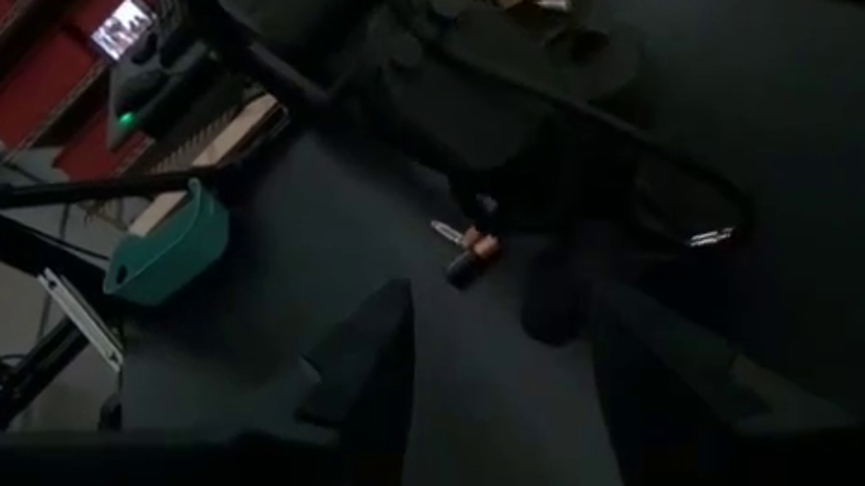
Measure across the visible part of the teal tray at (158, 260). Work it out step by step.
Real span: about 15.2 cm
Opposite edges: (116, 295), (222, 205)
Span in the image = sqrt((222 - 116)^2 + (295 - 205)^2) = 139 px
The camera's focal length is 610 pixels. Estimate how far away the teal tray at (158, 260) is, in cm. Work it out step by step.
Distance = focal length * real span / span in the image = 610 * 15.2 / 139 = 66.7 cm
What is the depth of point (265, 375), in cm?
53.8
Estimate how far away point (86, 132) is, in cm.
257.1
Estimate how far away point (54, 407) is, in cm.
262.8
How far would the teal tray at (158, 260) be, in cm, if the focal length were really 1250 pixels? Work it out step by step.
Distance = focal length * real span / span in the image = 1250 * 15.2 / 139 = 136.7 cm
